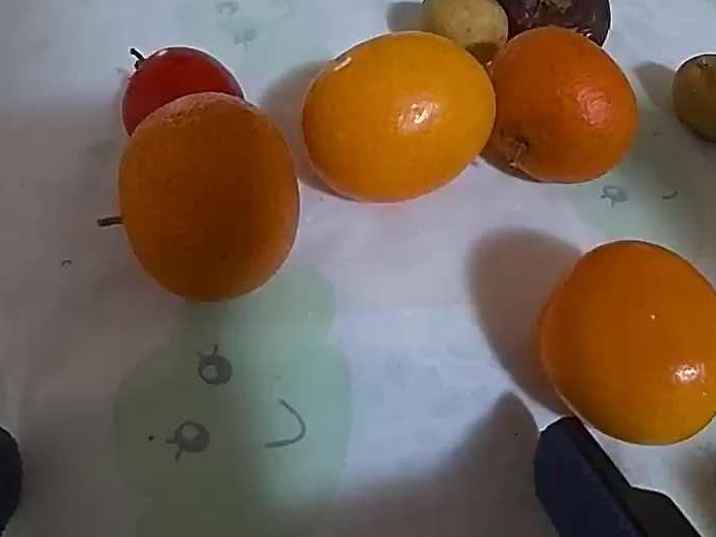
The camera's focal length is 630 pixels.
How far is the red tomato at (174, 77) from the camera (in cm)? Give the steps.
True size ≈ 2.4 cm
Edges: (123, 94), (220, 62)
Size in pixels = √((220 − 123)² + (94 − 62)²) = 102 px
Distance from the camera = focal length × true size ÷ size in pixels = 630 × 2.4 ÷ 102 = 14.8 cm
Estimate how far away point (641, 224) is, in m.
0.145
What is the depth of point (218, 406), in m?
0.119
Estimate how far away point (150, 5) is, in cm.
19.8
